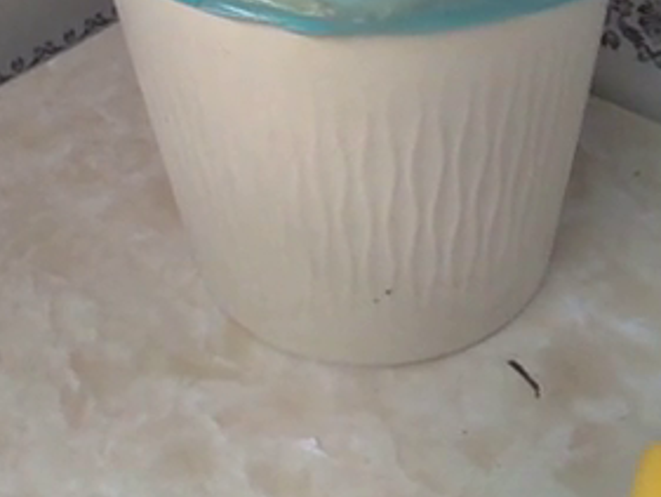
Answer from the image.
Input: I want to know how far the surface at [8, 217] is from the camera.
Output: ~61.9 cm
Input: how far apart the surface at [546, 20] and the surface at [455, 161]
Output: ~7.3 cm
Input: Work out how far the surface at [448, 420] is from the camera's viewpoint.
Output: ~50.2 cm
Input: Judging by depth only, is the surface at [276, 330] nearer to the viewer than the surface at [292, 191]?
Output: no
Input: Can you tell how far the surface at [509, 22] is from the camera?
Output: ~35.7 cm
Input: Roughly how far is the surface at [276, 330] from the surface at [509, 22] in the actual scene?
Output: ~23.5 cm
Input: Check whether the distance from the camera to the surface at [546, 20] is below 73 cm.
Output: yes
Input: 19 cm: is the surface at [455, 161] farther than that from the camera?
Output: yes
